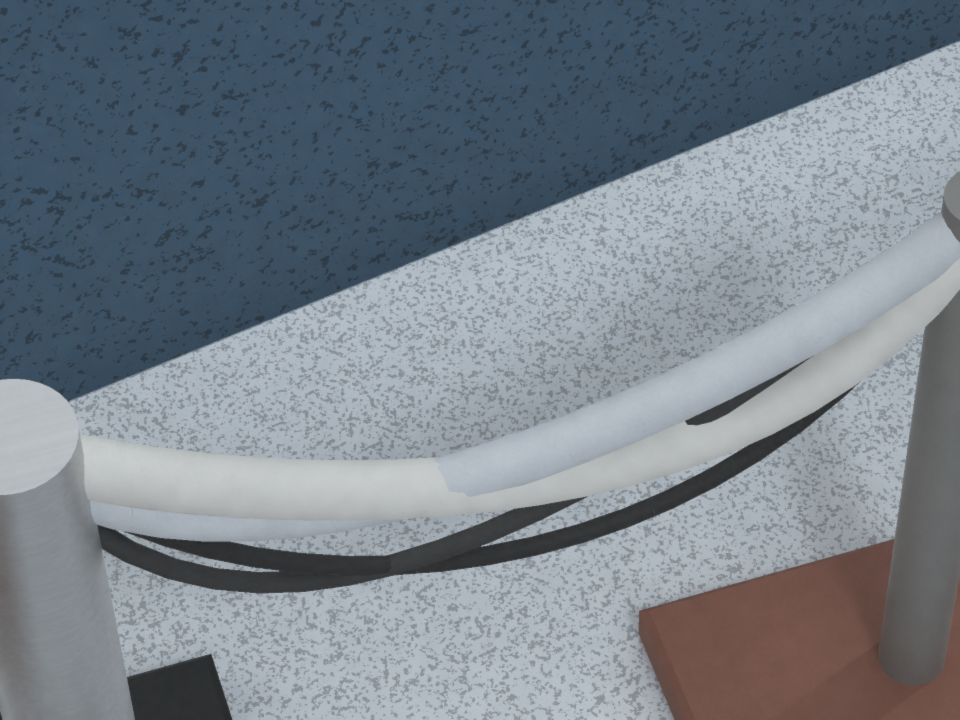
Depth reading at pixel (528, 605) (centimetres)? 88.2
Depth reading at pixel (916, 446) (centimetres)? 77.3
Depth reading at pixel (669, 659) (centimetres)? 85.4
